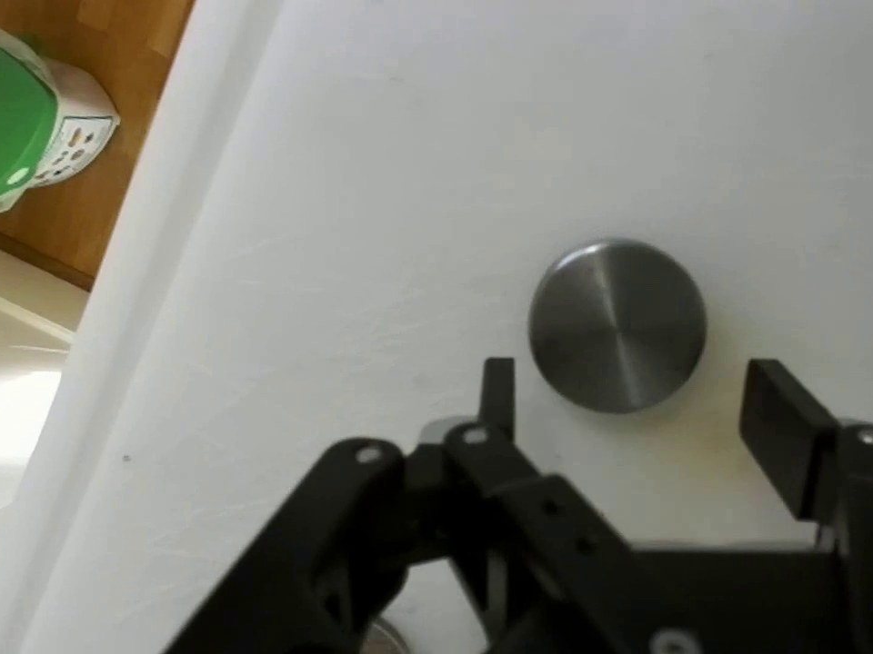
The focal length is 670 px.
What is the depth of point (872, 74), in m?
0.159
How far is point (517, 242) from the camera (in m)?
0.177
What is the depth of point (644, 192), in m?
0.171
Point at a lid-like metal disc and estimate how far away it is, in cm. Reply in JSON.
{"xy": [618, 327], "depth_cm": 16.5}
